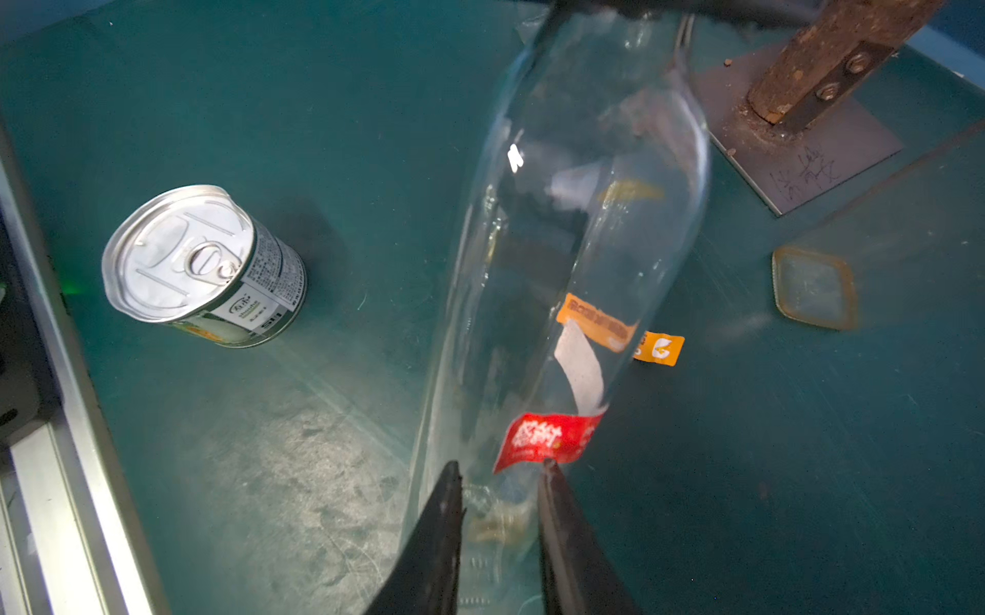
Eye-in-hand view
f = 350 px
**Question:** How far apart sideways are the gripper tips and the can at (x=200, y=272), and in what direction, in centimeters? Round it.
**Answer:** Left by 17cm.

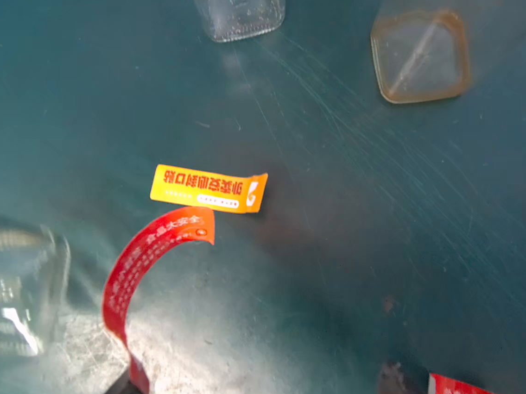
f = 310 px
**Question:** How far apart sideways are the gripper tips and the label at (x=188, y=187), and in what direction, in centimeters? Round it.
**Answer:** Left by 4cm.

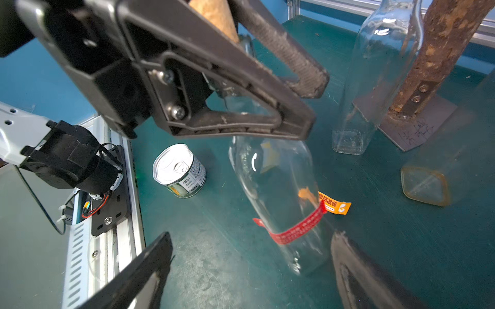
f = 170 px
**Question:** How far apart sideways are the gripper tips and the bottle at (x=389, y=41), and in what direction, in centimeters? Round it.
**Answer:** Right by 15cm.

